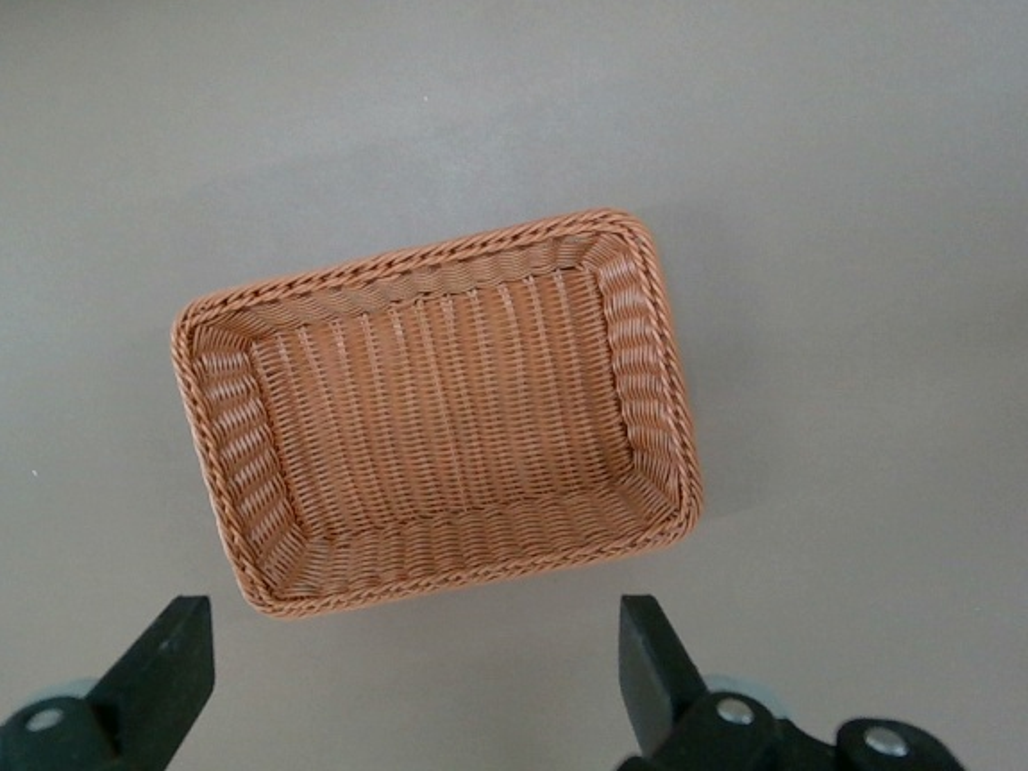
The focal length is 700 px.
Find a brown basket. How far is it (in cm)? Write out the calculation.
Position in the image: (458, 412)
Opposite edges: (204, 468), (678, 368)
Size in the image = √((678 - 204)² + (468 - 368)²) = 484 px
Real size ≈ 33.9 cm
Depth = focal length · real size / size in the image = 700 · 33.9 / 484 = 49.0 cm
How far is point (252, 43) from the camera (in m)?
0.516
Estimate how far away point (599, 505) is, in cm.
52.6
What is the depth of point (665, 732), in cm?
11.4
